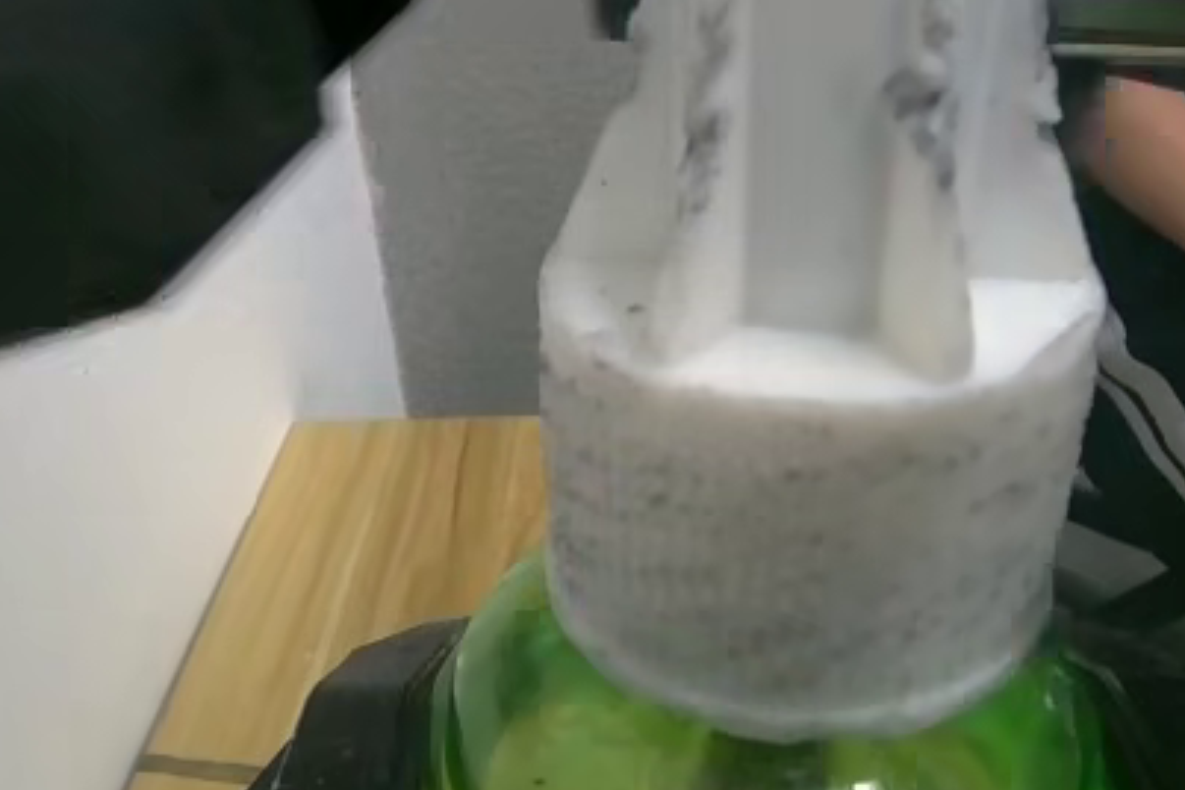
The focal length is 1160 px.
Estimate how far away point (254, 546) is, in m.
0.481
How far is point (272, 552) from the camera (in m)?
0.477
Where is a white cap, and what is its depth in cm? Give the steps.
Pixel: (832, 520)
Edges: (543, 297), (1100, 297)
Span in the image = 1100 − 543 = 557 px
True span ≈ 2.7 cm
Depth = focal length × true span / span in the image = 1160 × 2.7 / 557 = 5.6 cm
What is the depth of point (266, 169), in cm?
6.9
